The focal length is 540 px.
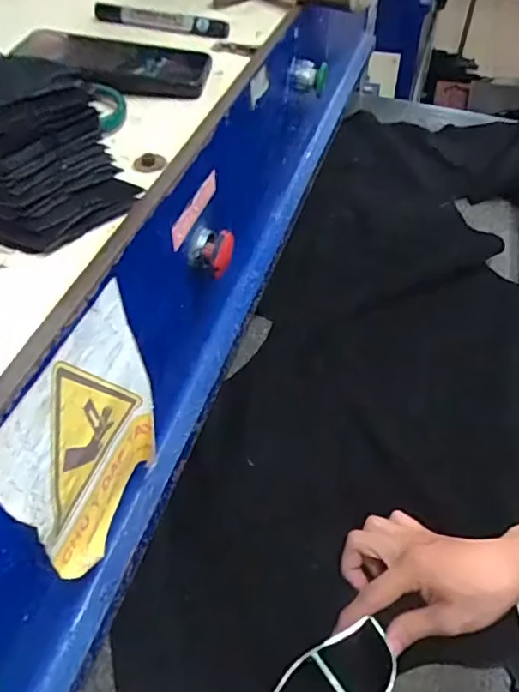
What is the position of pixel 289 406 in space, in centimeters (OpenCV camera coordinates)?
(3.3, 6.6, 59.8)

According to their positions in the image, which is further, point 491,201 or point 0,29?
point 491,201

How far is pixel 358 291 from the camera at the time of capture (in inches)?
27.94

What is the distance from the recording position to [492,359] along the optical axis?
0.656 metres

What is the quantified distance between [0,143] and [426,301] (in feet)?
1.807

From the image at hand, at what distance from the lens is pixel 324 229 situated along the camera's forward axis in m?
0.752

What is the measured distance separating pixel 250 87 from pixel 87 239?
0.722 ft

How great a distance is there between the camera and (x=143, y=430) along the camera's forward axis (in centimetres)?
40.3

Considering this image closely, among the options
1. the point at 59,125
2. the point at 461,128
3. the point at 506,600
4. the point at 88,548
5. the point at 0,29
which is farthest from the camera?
the point at 461,128

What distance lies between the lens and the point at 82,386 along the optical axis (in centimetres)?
31.1

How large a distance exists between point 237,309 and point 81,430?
26.2 centimetres

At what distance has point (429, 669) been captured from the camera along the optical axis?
437 millimetres

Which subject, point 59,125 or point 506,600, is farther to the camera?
point 506,600

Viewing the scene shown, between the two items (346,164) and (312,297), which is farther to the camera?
(346,164)

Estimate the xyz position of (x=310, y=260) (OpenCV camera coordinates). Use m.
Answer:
(0.068, -0.114, 0.716)

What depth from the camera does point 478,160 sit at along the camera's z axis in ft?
2.902

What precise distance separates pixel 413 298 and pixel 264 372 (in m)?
0.234

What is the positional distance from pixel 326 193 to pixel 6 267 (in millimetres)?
574

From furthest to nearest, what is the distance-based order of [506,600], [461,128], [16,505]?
[461,128] > [506,600] > [16,505]

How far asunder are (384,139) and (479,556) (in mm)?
746

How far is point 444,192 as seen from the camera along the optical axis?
2.745 feet

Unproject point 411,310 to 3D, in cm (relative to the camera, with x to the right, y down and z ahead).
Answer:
(19.7, -4.6, 69.9)

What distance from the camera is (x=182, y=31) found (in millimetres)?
517
